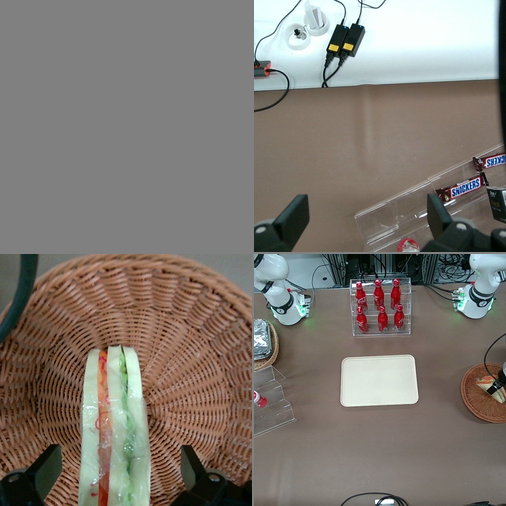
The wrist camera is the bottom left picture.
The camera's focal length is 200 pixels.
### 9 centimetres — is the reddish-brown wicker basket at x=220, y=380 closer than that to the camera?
no

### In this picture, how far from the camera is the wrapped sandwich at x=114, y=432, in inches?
Somewhere near 5.8 inches.

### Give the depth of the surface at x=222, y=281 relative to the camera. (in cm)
Roughly 16.4 centimetres from the viewpoint.

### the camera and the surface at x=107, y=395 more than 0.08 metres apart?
yes

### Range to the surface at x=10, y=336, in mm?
Roughly 192 millimetres from the viewpoint.

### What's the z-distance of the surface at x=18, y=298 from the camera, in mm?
Close to 179 millimetres.

